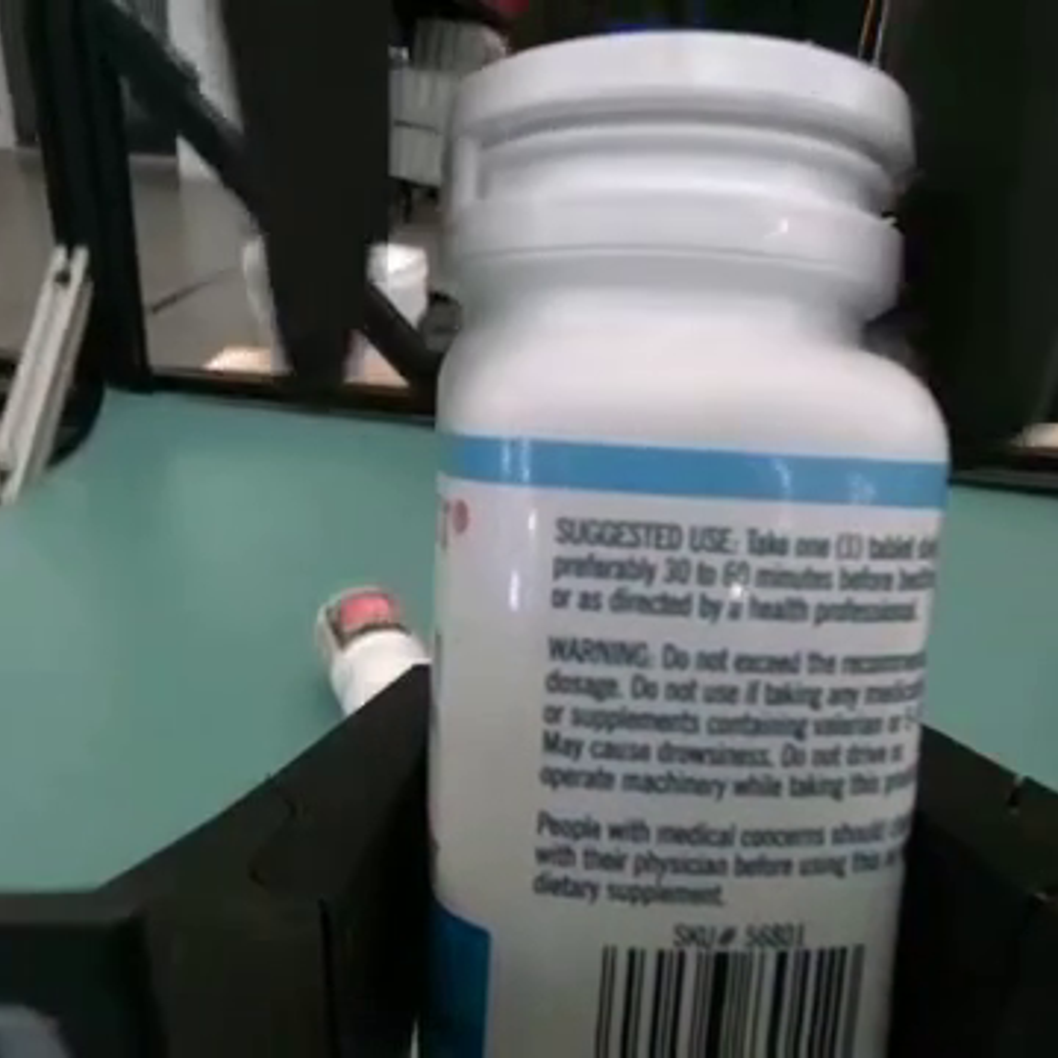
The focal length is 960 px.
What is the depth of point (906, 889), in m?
0.071
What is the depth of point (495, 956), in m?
0.068
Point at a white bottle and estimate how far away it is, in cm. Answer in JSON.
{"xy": [697, 456], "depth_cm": 6.1}
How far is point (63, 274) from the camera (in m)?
0.528
